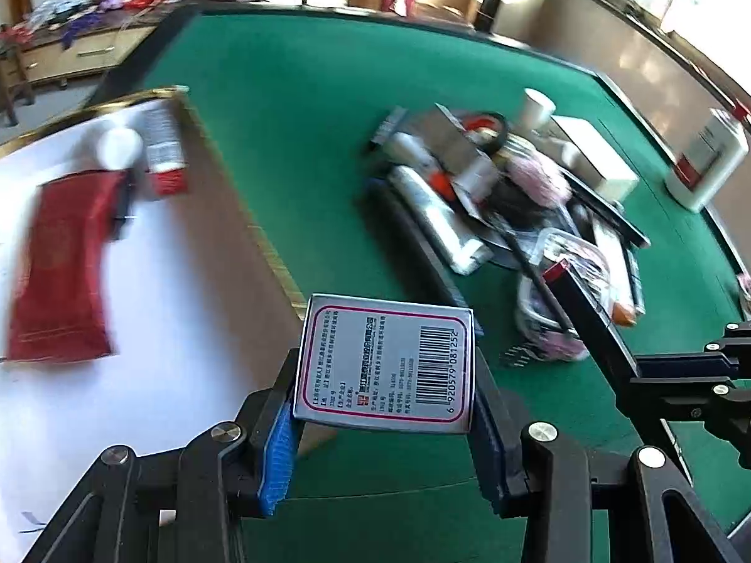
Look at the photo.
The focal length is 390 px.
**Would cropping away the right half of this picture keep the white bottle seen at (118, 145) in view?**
Yes

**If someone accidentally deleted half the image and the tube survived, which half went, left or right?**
Right

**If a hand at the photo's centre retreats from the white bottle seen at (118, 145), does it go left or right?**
Right

